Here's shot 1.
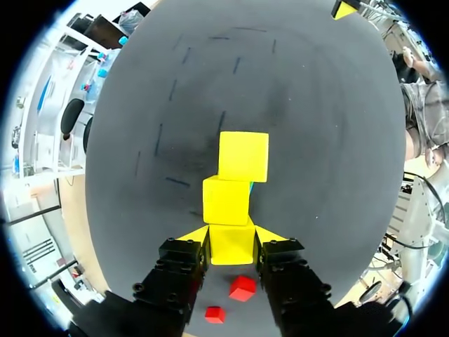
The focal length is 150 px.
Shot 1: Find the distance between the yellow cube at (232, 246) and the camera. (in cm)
~9.2 centimeters.
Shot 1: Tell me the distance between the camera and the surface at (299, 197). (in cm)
~17.3 centimeters.
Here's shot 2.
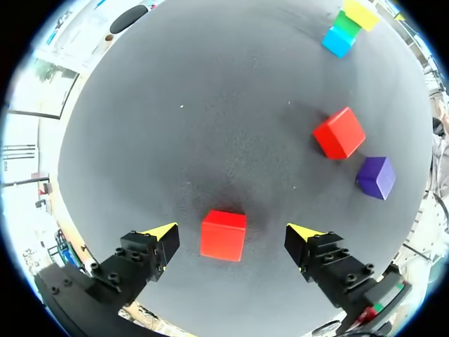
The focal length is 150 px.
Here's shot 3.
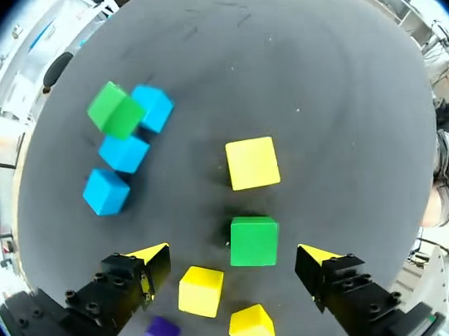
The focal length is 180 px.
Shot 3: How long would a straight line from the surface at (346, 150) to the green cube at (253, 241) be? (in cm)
~11.7 centimeters.
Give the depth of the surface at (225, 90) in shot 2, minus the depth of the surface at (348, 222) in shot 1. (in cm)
-5.0 centimeters.
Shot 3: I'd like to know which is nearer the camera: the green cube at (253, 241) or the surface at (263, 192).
The green cube at (253, 241).
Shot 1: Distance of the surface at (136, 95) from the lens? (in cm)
~18.6 centimeters.
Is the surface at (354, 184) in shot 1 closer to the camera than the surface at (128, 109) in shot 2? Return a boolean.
False
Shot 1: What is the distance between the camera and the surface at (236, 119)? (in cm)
~17.4 centimeters.
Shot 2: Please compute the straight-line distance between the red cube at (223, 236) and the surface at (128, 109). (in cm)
~16.4 centimeters.
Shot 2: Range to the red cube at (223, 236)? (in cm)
~9.5 centimeters.
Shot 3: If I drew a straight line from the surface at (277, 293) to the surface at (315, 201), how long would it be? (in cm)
~8.9 centimeters.
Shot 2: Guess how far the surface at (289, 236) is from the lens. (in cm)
~9.7 centimeters.
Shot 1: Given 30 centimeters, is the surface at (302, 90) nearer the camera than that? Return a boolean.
True
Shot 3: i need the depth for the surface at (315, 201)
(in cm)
~12.9 centimeters.
